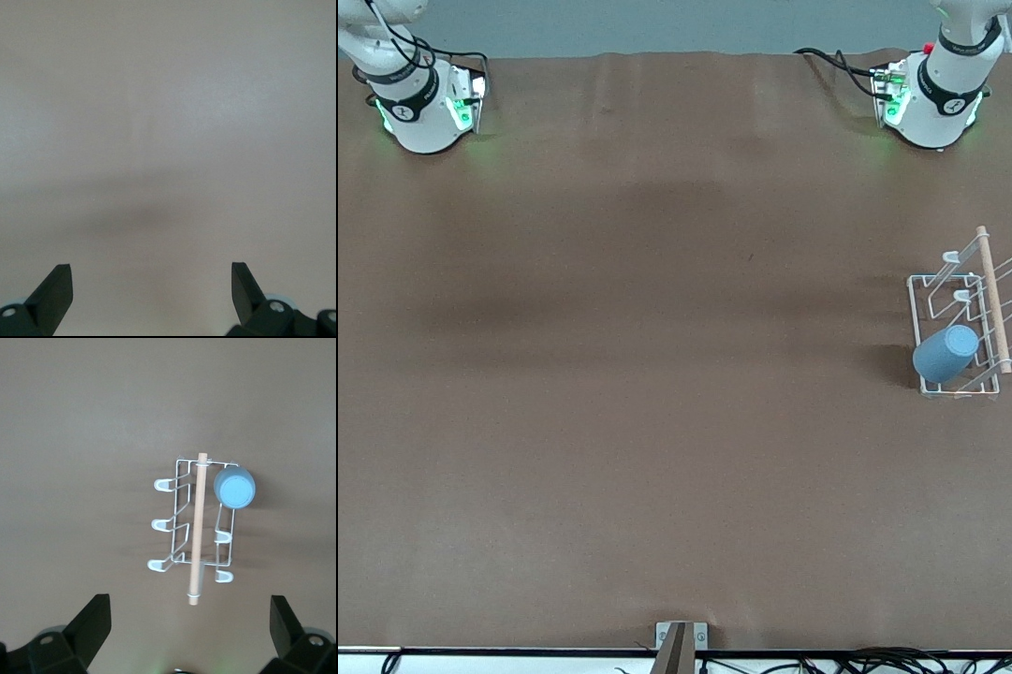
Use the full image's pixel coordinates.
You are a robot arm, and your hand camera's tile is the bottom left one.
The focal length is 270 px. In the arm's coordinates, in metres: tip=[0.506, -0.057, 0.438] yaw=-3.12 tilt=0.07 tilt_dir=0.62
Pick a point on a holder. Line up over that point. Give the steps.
Holder: pixel (198, 526)
Where the gripper would land: (215, 511)
Offset right in the image ≈ -0.020 m
Offset up in the image ≈ 0.000 m
Image right, in the arm's axes = (cos(yaw), sin(yaw)) = (cos(-3.12), sin(-3.12)) = (-1.000, -0.022)
Image up, in the arm's axes = (-sin(yaw), cos(yaw)) = (0.022, -1.000)
Move = offset right · image right + offset up · image up = -0.020 · (-1.000, -0.022) + 0.000 · (0.022, -1.000) = (0.020, 0.000) m
New position = tip + move = (0.506, -0.057) + (0.020, 0.000) = (0.526, -0.057) m
Length of the move = √(0.020² + 0.000²) = 0.02000 m
Lined up before moving (within 0.02 m)? 0.02000 ≥ 0.02, so no
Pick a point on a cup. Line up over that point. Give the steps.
Cup: pixel (235, 486)
Where the gripper would land: (215, 511)
Offset right in the image ≈ 0.038 m
Offset up in the image ≈ 0.061 m
Image right, in the arm's axes = (cos(yaw), sin(yaw)) = (cos(-3.12), sin(-3.12)) = (-1.000, -0.022)
Image up, in the arm's axes = (-sin(yaw), cos(yaw)) = (0.022, -1.000)
Move = offset right · image right + offset up · image up = 0.038 · (-1.000, -0.022) + 0.061 · (0.022, -1.000) = (-0.037, -0.062) m
New position = tip + move = (0.506, -0.057) + (-0.037, -0.062) = (0.469, -0.119) m
Length of the move = √((-0.037)² + (-0.062)²) = 0.072 m
Lined up before moving (within 0.02 m)? 0.072 ≥ 0.02, so no
